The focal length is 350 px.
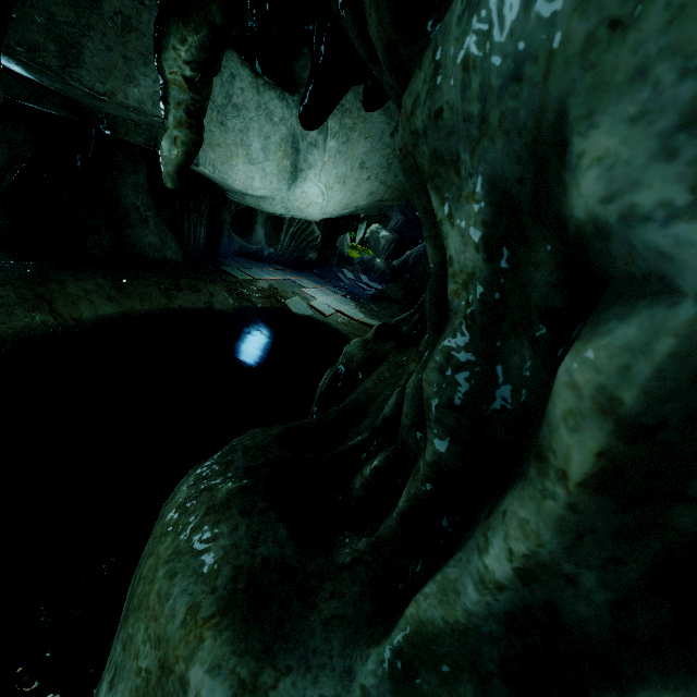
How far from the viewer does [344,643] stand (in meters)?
0.84

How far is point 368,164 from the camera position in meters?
6.32

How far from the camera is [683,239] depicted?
0.36 metres

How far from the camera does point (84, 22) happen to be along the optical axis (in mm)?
3689

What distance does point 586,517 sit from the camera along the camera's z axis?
0.47m

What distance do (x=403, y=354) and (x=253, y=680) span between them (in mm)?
2364

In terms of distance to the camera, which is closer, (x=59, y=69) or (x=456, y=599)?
(x=456, y=599)

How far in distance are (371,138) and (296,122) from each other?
1330mm

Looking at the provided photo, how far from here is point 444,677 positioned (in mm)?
683

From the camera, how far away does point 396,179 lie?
689 centimetres

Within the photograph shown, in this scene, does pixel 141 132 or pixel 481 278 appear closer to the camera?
pixel 481 278

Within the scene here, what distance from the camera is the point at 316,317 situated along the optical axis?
11.2m

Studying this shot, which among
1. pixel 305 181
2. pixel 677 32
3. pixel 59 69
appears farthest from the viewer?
pixel 305 181

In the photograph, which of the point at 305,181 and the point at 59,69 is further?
the point at 305,181

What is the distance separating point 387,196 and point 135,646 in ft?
24.5

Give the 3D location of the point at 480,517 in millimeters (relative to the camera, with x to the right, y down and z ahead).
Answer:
(263, 337, 693)

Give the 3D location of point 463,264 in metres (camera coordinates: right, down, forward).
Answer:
(0.25, -0.18, 0.74)

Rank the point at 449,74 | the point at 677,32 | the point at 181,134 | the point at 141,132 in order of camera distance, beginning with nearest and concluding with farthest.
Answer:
the point at 677,32 → the point at 449,74 → the point at 181,134 → the point at 141,132

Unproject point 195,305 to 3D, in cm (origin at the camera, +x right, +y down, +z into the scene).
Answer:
(-346, -97, 788)

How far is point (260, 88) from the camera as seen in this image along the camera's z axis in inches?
197

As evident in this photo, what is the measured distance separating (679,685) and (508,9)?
2.81 ft

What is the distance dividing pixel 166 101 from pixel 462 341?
1.56 m

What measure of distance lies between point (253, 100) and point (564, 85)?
19.4ft
